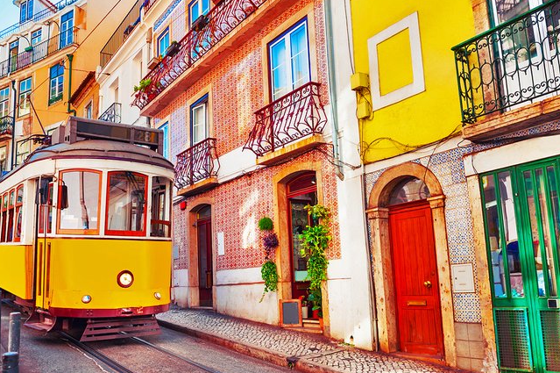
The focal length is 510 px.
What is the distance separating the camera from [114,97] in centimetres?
2176

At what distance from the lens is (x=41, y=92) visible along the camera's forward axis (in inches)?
1169

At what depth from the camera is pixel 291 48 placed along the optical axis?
1040 cm

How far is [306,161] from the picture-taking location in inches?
381

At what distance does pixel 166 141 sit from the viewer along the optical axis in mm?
15778

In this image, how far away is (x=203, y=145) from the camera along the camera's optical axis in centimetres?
1303

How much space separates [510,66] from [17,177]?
821 centimetres

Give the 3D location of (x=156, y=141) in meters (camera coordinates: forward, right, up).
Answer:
(9.56, -2.32, 0.84)

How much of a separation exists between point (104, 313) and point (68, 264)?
0.91 metres

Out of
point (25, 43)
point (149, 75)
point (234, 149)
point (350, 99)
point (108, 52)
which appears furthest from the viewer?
point (25, 43)

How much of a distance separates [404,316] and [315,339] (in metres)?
1.78

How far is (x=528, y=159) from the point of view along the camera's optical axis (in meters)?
5.88

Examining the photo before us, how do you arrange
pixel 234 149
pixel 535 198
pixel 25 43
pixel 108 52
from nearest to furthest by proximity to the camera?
1. pixel 535 198
2. pixel 234 149
3. pixel 108 52
4. pixel 25 43

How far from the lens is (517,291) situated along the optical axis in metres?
5.99

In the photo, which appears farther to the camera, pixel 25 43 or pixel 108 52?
pixel 25 43

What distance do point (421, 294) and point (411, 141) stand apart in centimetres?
224

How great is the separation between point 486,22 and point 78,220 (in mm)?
6403

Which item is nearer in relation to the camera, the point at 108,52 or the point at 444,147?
the point at 444,147

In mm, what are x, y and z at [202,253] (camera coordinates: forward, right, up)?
(13919, -2136, -1826)

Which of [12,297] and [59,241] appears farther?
[12,297]

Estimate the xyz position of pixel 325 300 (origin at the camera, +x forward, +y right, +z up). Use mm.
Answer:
(8930, 806, -2011)

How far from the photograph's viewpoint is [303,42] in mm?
10106

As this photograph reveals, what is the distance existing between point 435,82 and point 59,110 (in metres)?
26.1
